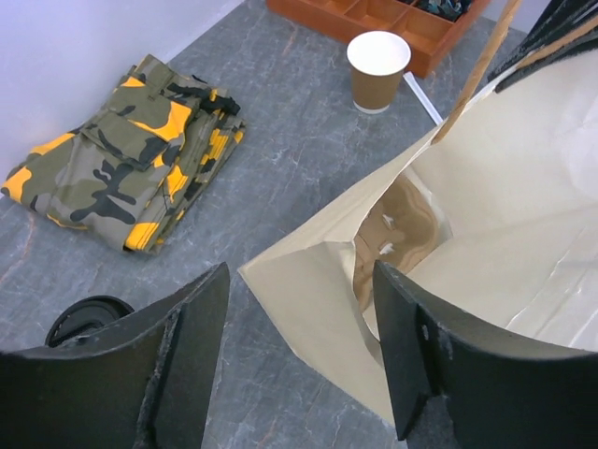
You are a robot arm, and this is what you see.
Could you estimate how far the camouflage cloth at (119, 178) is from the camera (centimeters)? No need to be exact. Around 51 centimetres.
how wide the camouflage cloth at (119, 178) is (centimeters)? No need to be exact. 28 centimetres, roughly.
